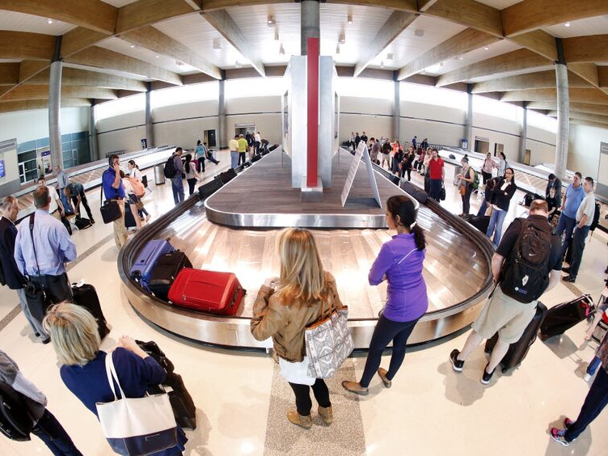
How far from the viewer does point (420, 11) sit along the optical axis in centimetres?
1181

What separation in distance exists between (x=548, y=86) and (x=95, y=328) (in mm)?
26062

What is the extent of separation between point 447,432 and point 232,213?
195 inches

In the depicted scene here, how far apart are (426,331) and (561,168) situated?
15.4 metres

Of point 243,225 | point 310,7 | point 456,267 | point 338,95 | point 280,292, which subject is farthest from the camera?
point 338,95

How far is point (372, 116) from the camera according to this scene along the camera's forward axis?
32121mm

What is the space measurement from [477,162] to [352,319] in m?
20.9

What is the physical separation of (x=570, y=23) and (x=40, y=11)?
16490mm

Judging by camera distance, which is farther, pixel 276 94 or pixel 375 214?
pixel 276 94

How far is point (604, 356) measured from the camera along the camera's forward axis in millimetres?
2572

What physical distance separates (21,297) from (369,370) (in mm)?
4000

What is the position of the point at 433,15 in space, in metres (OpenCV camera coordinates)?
(4.22, -6.90, 11.87)

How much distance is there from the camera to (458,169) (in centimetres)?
1704

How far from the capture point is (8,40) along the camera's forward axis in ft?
43.8

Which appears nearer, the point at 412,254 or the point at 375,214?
the point at 412,254

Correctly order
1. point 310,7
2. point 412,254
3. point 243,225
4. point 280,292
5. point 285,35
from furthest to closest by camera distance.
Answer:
point 285,35, point 310,7, point 243,225, point 412,254, point 280,292

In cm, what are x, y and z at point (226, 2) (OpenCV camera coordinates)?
(-243, -709, 1157)

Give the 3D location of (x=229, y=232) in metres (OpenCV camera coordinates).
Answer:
(-1.37, 0.08, 6.73)

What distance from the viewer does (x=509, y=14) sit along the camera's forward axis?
1216 centimetres

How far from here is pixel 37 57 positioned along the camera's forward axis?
48.1ft

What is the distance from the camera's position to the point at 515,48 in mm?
17852

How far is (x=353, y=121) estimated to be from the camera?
32139mm

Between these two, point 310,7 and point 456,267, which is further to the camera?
point 310,7
